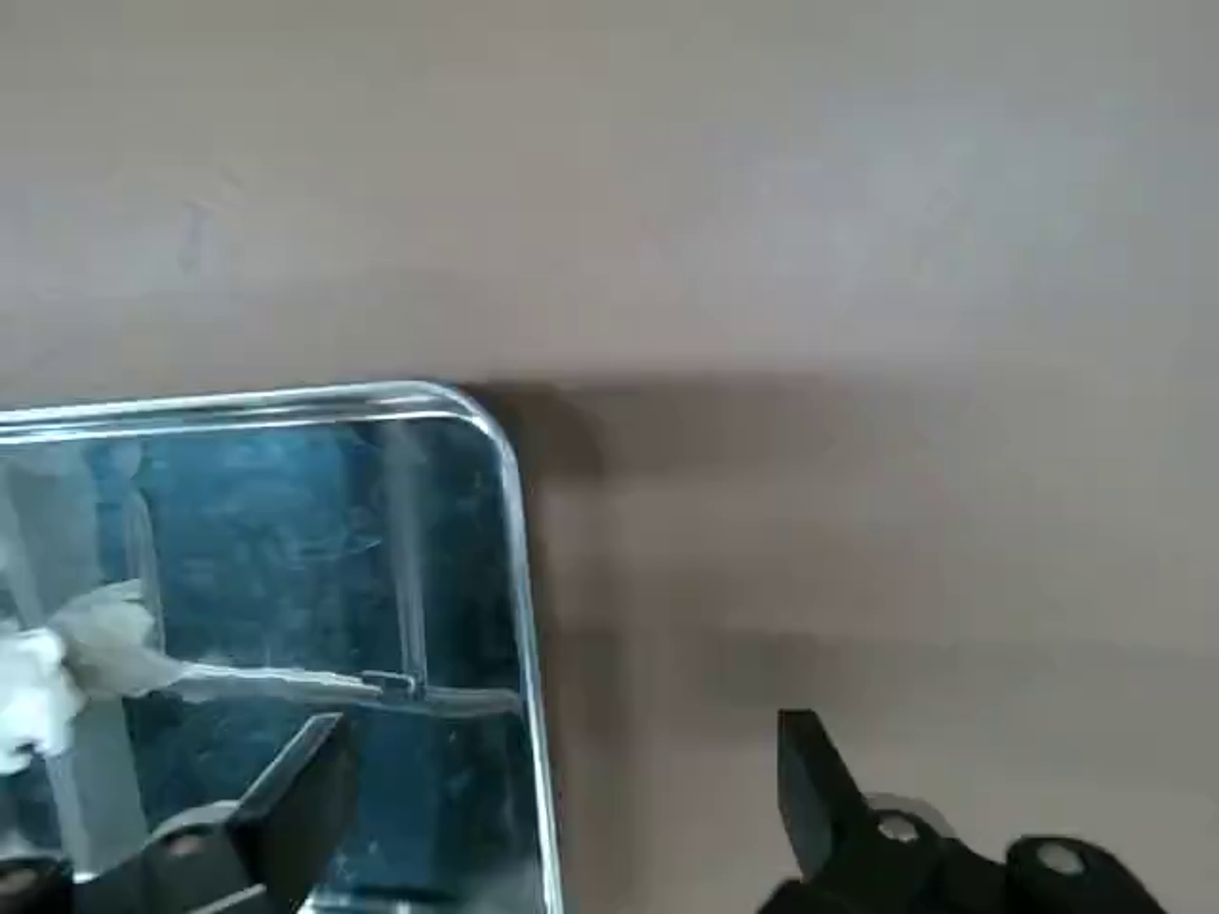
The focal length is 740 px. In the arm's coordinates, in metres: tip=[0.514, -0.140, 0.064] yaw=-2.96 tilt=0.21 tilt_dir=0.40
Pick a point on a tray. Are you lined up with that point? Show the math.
Tray: pixel (319, 541)
Spot straight below the gripper: (622, 621)
Offset right in the picture ~ -0.091 m
Offset up in the picture ~ 0.020 m
Picture right, in the arm's axes = (cos(yaw), sin(yaw)) = (cos(-2.96), sin(-2.96)) = (-0.984, -0.181)
Picture up, in the arm's axes = (-sin(yaw), cos(yaw)) = (0.181, -0.984)
Move = offset right * picture right + offset up * picture up = -0.091 * (-0.984, -0.181) + 0.020 * (0.181, -0.984) = (0.093, -0.003) m
Goal = tip + move = (0.514, -0.140) + (0.093, -0.003) = (0.607, -0.143) m
Length of the move = sqrt(0.093**2 + (-0.003)**2) = 0.093 m
Lined up (within 0.02 m)? 0.093 >= 0.02, so no
